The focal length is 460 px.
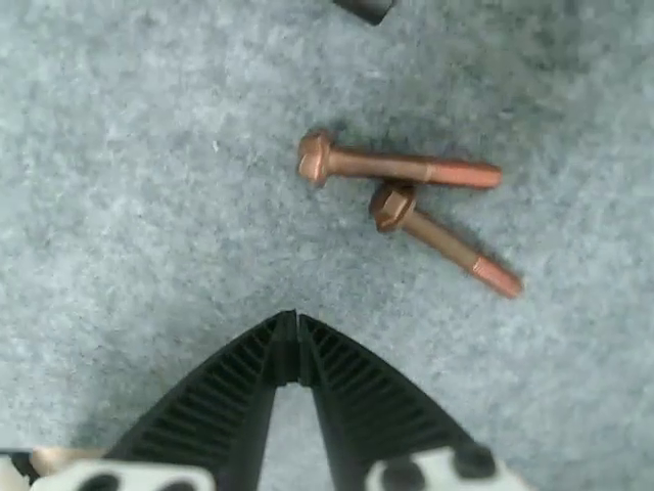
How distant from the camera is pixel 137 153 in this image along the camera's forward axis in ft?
0.553

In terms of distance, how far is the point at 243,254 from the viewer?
0.610ft

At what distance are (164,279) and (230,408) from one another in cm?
11.1

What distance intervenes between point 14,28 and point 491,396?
0.790 ft

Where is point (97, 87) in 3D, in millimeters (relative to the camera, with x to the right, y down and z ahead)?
(-78, -54, 159)

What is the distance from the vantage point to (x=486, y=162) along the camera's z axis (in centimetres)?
17.5

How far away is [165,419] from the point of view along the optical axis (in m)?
0.083

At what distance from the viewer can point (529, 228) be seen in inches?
7.37

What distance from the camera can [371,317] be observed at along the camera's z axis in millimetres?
200

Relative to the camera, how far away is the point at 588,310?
0.668ft

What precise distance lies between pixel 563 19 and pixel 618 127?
4.6 centimetres

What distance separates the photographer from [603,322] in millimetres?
206

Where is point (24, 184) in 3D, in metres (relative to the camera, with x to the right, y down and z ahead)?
(-0.111, -0.023, 0.171)

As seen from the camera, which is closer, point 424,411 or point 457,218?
point 424,411

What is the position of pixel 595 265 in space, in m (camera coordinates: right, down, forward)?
(0.113, 0.008, 0.195)

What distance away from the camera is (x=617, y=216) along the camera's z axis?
18.7cm

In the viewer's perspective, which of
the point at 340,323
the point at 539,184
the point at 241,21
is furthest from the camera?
the point at 340,323

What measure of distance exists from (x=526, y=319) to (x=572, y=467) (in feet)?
0.328

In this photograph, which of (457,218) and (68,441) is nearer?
(457,218)

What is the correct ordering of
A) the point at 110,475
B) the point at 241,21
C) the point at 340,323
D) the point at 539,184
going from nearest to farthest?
1. the point at 110,475
2. the point at 241,21
3. the point at 539,184
4. the point at 340,323

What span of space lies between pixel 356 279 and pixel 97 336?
11.2 centimetres

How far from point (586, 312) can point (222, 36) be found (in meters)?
0.186
